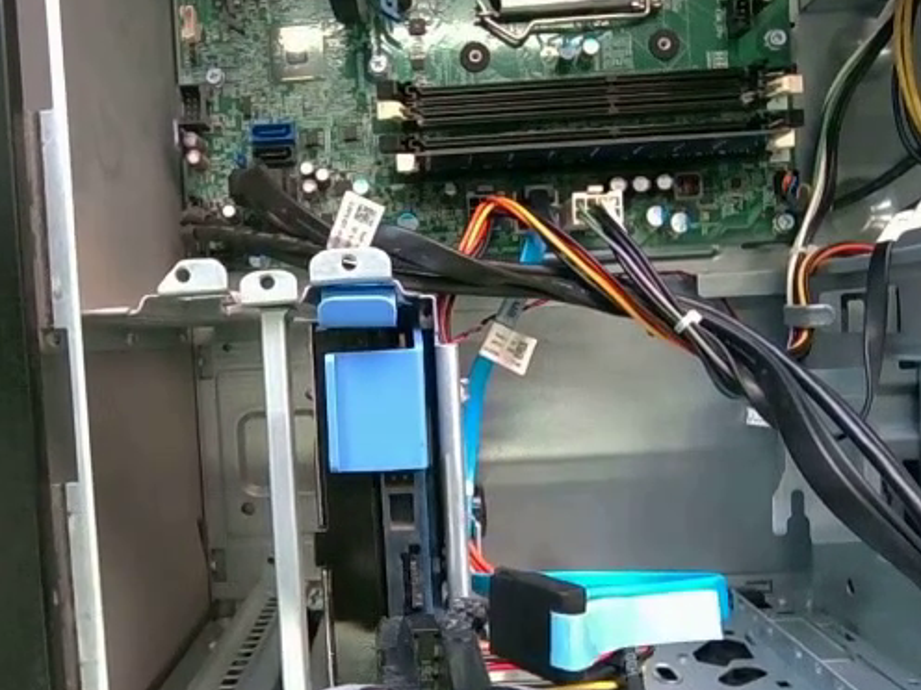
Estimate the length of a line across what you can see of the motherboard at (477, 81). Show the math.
Real size ≈ 24.4 cm
Opposite edges: (179, 81), (801, 81)
Apparent size = 801 - 179 = 622 px
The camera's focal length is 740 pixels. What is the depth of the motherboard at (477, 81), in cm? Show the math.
Distance = focal length * real size / apparent size = 740 * 24.4 / 622 = 29.0 cm
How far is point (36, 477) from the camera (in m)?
0.15
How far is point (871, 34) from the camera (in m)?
0.29
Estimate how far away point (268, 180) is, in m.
0.25
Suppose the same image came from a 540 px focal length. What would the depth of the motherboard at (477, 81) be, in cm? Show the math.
Distance = focal length * real size / apparent size = 540 * 24.4 / 622 = 21.2 cm
